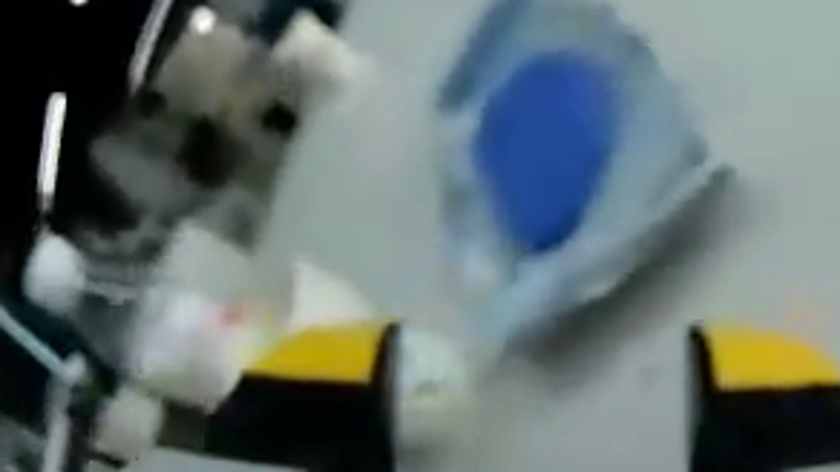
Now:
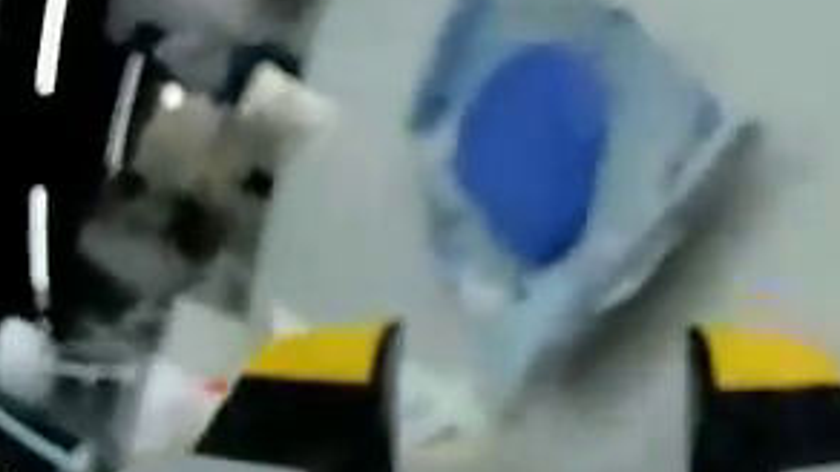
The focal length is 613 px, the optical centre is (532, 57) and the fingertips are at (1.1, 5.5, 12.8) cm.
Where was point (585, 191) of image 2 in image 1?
[584, 194]
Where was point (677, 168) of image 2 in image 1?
[665, 190]
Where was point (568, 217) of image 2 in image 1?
[565, 214]
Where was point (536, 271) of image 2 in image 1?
[532, 257]
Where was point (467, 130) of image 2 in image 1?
[488, 119]
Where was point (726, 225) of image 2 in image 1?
[699, 247]
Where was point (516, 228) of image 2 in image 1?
[519, 216]
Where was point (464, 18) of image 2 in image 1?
[500, 14]
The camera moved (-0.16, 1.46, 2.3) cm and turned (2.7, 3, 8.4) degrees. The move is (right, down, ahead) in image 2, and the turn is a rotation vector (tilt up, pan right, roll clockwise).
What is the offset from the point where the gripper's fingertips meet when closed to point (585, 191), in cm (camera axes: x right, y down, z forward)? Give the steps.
Same point in image 1: (584, 194)
Lens distortion: small
With the camera's turn undone = (584, 194) rotated by (-2.7, -3, -8.4) degrees = (574, 217)
Disparity in y = 217 − 191 = 26 px
Pixels from centre = 217 − 57 = 160 px
Depth = (focal length × move down − pixels from centre × move ahead) / disparity = (613 × 1.46 − 160 × 2.3) / 26 = (894.98 − 368) / 26 = 526.98 / 26 = 20.3 cm
Right of the camera = (x − centre x) × depth / focal length = (585 − 532) × 20.3 / 613 = 1.8 cm
Down from the camera = (y − centre y) × depth / focal length = (191 − 57) × 20.3 / 613 = 4.4 cm
From the fingertips = (right, down, depth) − fingertips = (1.8, 4.4, 20.3) − (1.1, 5.5, 12.8) = (0.7, -1.1, 7.5) cm
Between the fingers? no
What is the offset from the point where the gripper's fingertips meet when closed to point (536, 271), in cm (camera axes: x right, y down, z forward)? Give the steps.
Same point in image 1: (532, 257)
Lens distortion: small
With the camera's turn undone = (532, 257) rotated by (-2.7, -3, -8.4) degrees = (532, 290)
Disparity in y = 290 − 271 = 19 px
Pixels from centre = 290 − 57 = 233 px
Depth = (focal length × move down − pixels from centre × move ahead) / disparity = (613 × 1.46 − 233 × 2.3) / 19 = (894.98 − 535.9) / 19 = 359.08 / 19 = 18.9 cm
Right of the camera ≈ 0.1 cm
Down from the camera ≈ 6.9 cm
From the fingertips = (right, down, depth) − fingertips = (0.1, 6.9, 18.9) − (1.1, 5.5, 12.8) = (-1.0, 1.4, 6.1) cm
Between the fingers? no
